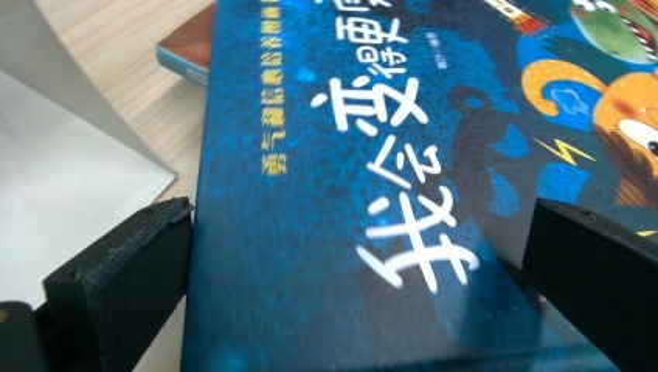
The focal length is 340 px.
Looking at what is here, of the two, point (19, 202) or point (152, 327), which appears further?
point (19, 202)

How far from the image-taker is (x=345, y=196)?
0.302 ft

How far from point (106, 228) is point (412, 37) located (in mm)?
147

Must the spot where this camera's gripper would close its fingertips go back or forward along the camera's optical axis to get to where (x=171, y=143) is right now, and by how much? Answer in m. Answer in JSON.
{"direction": "forward", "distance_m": 0.043}

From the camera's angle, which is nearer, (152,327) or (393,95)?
(152,327)

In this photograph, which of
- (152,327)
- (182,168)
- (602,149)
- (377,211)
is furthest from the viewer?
(182,168)

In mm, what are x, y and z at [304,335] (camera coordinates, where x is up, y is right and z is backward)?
(-33, -5, -74)

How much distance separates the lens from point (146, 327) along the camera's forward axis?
0.066 metres

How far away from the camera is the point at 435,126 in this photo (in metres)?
0.109

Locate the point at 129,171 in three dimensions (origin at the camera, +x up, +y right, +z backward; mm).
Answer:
(6, -86, -145)

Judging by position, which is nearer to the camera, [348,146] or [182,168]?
[348,146]

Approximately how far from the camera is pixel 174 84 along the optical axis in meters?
0.173

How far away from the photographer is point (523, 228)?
0.092 metres

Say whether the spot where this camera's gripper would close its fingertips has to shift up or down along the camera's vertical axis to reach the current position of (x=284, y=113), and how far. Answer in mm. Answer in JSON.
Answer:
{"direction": "up", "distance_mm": 30}

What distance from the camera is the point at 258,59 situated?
0.121 meters

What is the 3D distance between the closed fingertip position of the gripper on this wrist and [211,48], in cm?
8.0

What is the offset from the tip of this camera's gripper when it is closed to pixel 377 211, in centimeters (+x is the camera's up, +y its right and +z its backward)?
(0.1, 0.4, 2.3)

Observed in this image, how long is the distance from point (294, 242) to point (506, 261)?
0.181 feet

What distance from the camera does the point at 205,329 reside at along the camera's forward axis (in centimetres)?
7.2

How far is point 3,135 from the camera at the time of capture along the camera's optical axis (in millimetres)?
145

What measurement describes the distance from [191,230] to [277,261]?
0.074 ft

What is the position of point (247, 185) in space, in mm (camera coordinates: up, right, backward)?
(0, -22, -91)

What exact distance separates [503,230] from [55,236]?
6.19 inches

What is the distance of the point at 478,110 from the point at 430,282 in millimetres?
67

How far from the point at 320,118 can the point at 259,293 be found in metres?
0.055

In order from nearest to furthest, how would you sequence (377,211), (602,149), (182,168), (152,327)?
(152,327) → (377,211) → (602,149) → (182,168)

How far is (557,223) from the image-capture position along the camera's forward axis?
7.5cm
